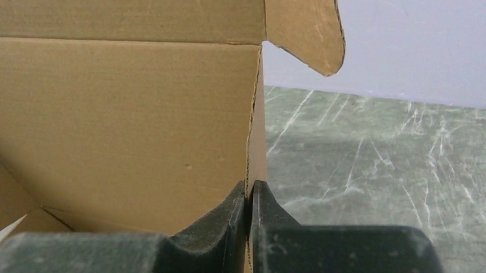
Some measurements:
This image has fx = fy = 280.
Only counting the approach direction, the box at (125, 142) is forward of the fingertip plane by 1.7 in.
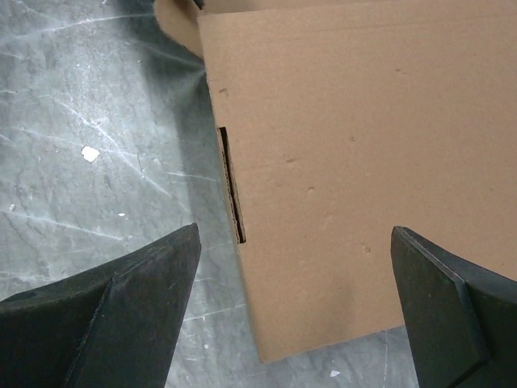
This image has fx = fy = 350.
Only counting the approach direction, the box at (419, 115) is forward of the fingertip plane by 3.1 in.
